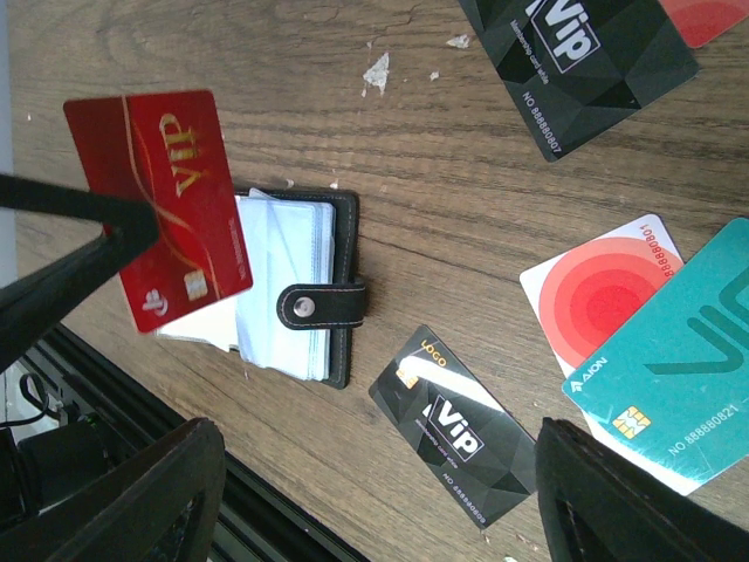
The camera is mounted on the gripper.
The in-plane displacement between the gripper axis and the red VIP card at column 152, row 146 amounts to 3.2 inches to the left and 1.8 inches up.
Relative to the jaws, the side-to-side position of the card holder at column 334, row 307 is 0.8 inches to the left.
Counting only the direction the gripper points, the teal card at column 664, row 385 is ahead of the jaw tips by 2.3 inches.
